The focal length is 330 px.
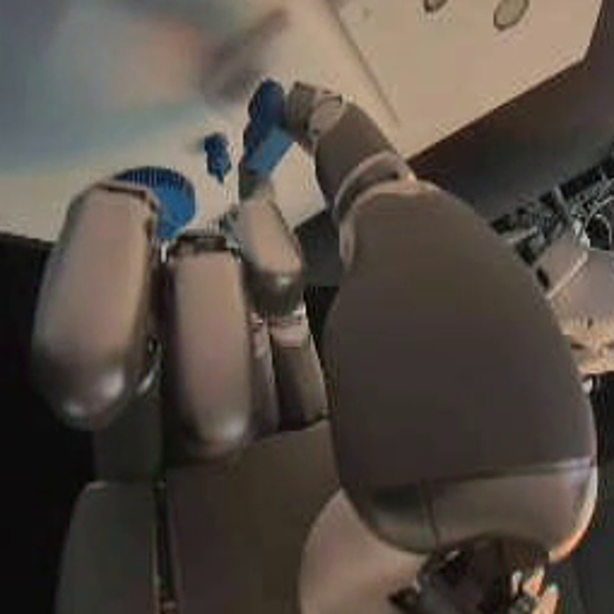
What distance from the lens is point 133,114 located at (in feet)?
0.42

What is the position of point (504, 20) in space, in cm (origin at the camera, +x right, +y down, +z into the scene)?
(10.3, -11.6, 12.0)

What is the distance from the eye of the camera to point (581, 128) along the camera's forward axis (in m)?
0.28

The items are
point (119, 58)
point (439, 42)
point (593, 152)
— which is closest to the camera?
point (119, 58)

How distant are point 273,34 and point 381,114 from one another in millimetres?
91

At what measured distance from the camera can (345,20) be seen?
108mm

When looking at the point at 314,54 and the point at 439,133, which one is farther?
the point at 439,133

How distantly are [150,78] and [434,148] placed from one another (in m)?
0.22

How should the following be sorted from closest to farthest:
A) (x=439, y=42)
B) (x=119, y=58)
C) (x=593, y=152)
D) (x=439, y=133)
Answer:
(x=119, y=58) → (x=439, y=42) → (x=439, y=133) → (x=593, y=152)

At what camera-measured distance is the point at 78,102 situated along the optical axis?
0.363 feet

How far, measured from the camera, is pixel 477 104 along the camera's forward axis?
19.4 centimetres

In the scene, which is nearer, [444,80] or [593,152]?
[444,80]

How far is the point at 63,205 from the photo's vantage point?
0.17m

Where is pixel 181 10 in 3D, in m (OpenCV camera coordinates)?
(-0.049, -0.085, 0.093)

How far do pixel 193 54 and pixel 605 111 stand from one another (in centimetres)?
45.0

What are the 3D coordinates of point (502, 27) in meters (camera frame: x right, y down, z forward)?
(0.104, -0.116, 0.124)

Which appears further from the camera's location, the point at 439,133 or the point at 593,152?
the point at 593,152

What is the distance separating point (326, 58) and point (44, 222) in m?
0.20

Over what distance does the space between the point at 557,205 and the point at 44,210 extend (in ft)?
4.60

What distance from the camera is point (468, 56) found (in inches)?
5.60

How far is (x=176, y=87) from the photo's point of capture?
12.5 cm

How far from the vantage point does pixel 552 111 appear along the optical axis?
23.3cm

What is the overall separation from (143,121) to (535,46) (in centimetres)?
23.4
